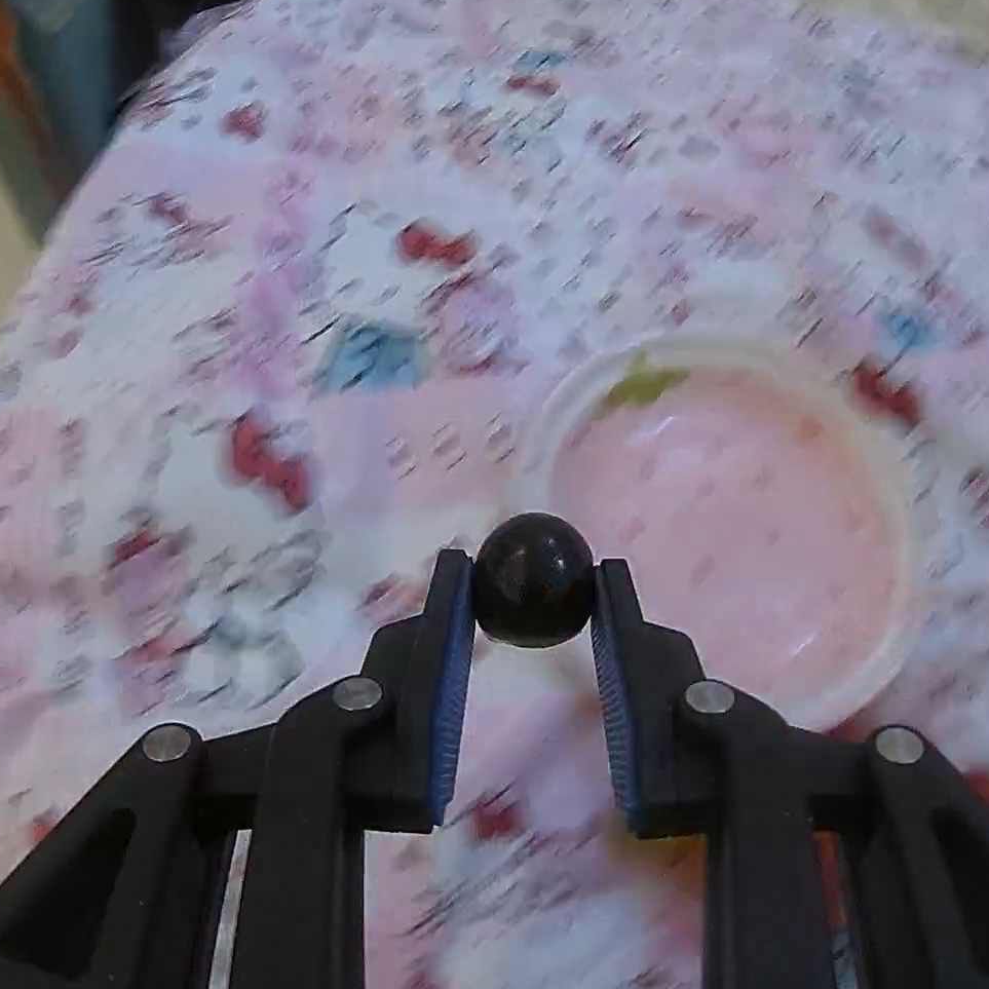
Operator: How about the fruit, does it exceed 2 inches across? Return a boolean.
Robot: False
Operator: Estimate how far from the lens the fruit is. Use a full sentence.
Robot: As far as I can tell, the fruit is 4.3 inches from the camera.
